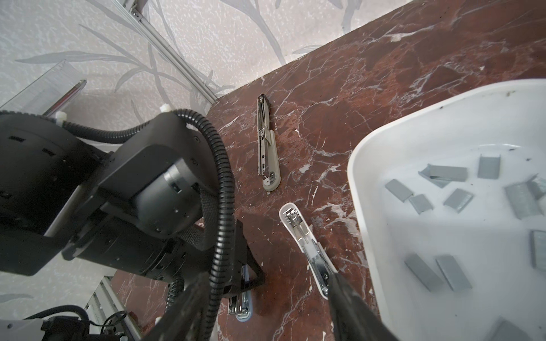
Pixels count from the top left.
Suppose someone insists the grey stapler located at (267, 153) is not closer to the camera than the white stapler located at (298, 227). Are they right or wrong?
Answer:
right
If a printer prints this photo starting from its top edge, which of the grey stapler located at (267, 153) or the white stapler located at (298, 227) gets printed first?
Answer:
the grey stapler
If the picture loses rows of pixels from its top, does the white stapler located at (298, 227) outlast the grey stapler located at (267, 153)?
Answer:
yes
